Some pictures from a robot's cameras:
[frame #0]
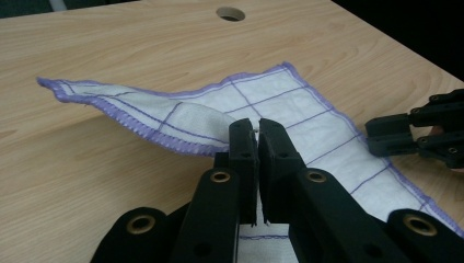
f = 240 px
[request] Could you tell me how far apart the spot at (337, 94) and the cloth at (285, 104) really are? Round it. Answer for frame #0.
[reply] 9 centimeters
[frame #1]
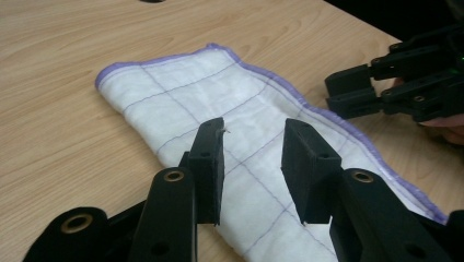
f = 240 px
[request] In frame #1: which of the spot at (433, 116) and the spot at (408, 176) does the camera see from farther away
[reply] the spot at (408, 176)
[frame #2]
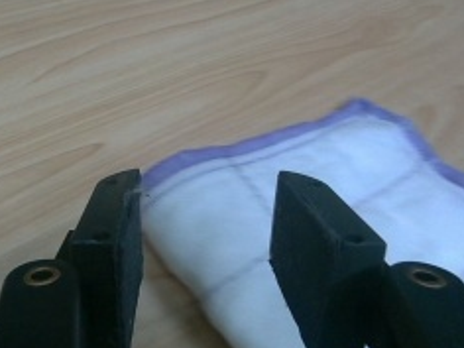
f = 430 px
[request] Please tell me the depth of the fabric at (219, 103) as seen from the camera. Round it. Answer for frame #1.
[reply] 21 centimeters
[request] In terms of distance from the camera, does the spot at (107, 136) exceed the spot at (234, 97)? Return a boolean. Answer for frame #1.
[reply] false
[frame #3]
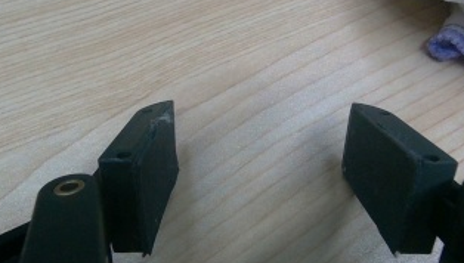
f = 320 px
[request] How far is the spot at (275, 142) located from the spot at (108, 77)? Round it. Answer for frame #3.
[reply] 7 centimeters
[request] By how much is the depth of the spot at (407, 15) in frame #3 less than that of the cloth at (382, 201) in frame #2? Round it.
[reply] 4 centimeters
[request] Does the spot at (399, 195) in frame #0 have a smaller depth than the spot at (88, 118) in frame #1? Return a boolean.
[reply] false
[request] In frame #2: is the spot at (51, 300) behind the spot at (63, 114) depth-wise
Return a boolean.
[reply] false
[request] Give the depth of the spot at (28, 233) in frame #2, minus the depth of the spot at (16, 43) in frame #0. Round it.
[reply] -14 centimeters
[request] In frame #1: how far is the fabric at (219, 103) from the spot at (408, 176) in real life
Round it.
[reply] 18 centimeters
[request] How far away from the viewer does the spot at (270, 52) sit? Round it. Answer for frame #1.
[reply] 29 centimeters
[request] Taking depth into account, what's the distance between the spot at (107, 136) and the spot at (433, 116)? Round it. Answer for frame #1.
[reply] 25 centimeters
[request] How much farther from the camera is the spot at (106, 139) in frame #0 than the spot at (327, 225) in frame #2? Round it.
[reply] 14 centimeters
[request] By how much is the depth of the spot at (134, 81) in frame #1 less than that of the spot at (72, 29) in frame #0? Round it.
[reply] 11 centimeters
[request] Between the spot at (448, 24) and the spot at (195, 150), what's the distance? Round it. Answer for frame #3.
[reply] 11 centimeters
